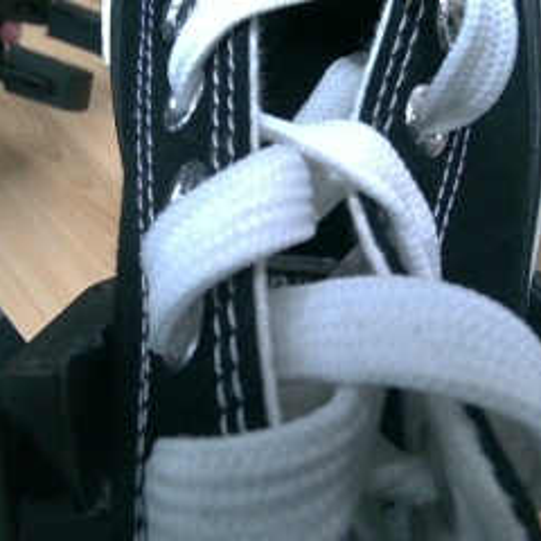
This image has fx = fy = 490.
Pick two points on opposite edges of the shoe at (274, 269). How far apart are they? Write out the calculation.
Physical size ≈ 6.1 cm
Opposite edges: (117, 272), (529, 266)
Apparent size = √((529 − 117)² + (272 − 266)²) = 412 px
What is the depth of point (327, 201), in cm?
6.1
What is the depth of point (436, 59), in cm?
6.7
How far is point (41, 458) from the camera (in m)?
0.063
